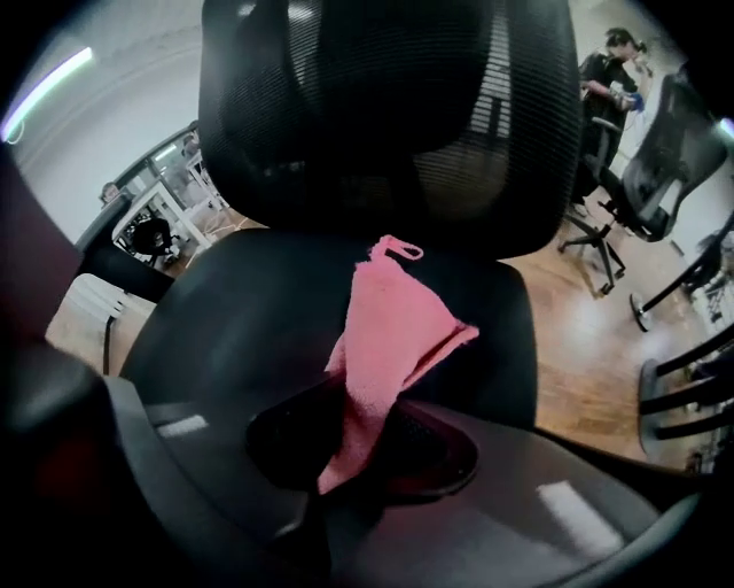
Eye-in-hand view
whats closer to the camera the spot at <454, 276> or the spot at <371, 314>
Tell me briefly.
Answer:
The spot at <371, 314> sits closer.
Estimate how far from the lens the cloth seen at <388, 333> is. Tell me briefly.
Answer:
It's roughly 96 mm from the lens.
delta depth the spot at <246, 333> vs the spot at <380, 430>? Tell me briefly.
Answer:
I'd say 63 mm.
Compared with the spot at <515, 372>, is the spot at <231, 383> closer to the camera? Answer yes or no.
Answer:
No
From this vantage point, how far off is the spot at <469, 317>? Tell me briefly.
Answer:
Close to 116 mm.
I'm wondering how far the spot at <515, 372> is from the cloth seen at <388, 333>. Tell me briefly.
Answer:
Estimated: 91 mm.
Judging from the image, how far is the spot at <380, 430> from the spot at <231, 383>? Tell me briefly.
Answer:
About 127 mm.
